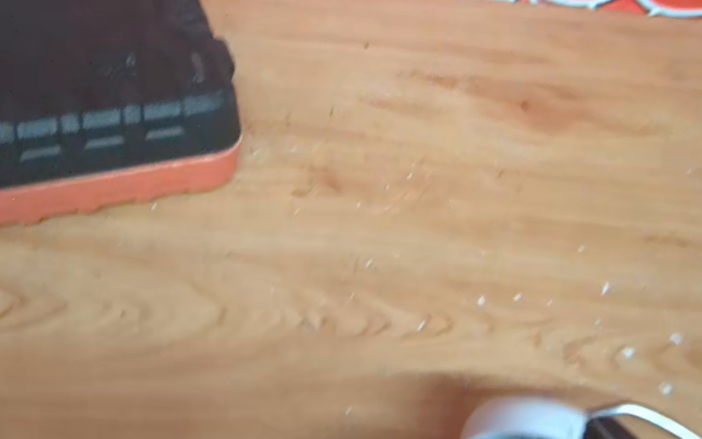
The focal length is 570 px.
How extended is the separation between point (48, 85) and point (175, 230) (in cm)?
8.7

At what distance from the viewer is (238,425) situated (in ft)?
0.730

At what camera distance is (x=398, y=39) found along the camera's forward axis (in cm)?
43.2

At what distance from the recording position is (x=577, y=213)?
0.330 m

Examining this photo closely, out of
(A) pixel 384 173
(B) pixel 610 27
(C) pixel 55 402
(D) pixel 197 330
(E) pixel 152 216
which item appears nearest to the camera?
(C) pixel 55 402

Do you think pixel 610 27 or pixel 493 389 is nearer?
pixel 493 389

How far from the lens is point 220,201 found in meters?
0.291

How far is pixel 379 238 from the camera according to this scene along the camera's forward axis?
0.294 m

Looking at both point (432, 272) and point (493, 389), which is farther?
point (432, 272)

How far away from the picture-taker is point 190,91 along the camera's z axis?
25.2 centimetres

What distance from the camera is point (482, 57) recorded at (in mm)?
431

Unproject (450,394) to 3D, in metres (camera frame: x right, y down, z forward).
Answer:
(0.038, 0.063, 0.246)

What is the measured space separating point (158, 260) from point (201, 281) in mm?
23

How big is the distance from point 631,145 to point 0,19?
37.9 cm

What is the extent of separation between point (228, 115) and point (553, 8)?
363 millimetres

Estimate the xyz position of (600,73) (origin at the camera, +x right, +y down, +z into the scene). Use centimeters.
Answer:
(18.5, -10.5, 43.9)

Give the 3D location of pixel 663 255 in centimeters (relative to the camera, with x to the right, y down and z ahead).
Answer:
(15.8, 1.4, 31.7)

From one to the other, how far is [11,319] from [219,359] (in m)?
0.088

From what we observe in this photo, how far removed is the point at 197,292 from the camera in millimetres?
254

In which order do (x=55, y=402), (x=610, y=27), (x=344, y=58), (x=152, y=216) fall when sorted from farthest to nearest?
(x=610, y=27)
(x=344, y=58)
(x=152, y=216)
(x=55, y=402)

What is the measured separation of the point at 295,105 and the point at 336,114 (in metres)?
0.027

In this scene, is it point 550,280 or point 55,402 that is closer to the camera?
point 55,402

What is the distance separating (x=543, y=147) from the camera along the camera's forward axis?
1.199 feet
